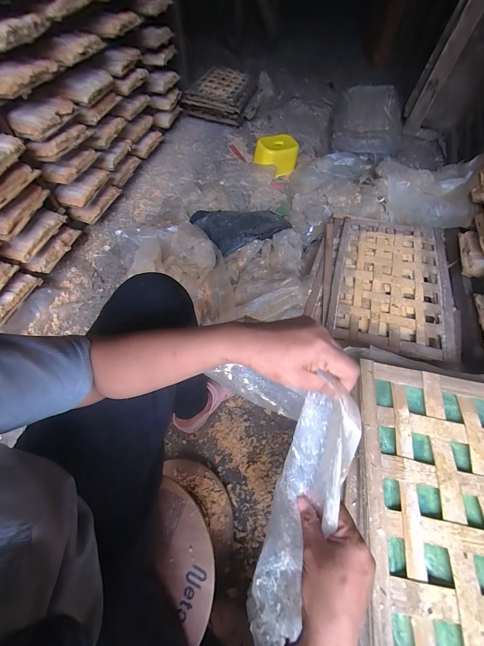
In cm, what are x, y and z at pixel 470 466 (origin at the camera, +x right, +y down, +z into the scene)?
(40.7, 25.6, 45.2)

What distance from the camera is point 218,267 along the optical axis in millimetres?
926

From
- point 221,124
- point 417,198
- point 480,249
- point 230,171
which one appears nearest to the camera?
point 480,249

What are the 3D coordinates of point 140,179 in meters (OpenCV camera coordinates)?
(-0.521, -0.734, 1.302)

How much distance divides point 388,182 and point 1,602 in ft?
4.851

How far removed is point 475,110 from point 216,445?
2226 millimetres

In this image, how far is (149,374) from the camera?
0.301 m

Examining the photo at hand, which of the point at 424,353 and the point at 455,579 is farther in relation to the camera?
the point at 424,353

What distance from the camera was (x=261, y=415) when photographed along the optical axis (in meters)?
0.765

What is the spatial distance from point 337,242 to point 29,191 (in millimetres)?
1028

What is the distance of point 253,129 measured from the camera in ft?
5.251

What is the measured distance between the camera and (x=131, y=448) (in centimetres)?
41.6

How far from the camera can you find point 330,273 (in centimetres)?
84.5

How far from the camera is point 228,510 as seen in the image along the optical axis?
0.628 meters

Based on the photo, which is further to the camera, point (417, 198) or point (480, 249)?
point (417, 198)

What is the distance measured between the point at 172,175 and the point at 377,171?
1.006 metres

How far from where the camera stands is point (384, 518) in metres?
0.400

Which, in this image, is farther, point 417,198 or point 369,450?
point 417,198

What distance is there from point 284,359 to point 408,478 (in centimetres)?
38.1

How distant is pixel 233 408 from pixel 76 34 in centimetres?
129.0

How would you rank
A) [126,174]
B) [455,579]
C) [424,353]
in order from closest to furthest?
[455,579] < [424,353] < [126,174]

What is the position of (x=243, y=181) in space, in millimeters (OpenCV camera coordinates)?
(8, -746, 1343)

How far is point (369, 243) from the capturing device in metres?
0.898
